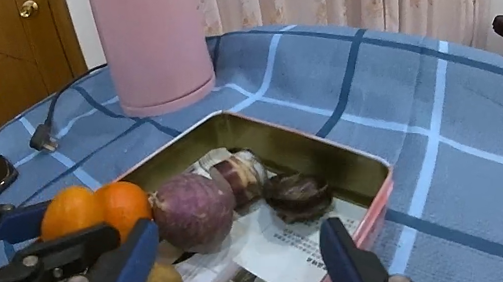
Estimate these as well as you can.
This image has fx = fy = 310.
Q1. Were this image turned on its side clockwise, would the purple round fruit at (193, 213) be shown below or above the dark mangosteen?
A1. above

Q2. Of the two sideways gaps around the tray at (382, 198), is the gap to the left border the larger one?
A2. yes

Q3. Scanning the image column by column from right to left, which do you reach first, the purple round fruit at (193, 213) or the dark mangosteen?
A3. the dark mangosteen

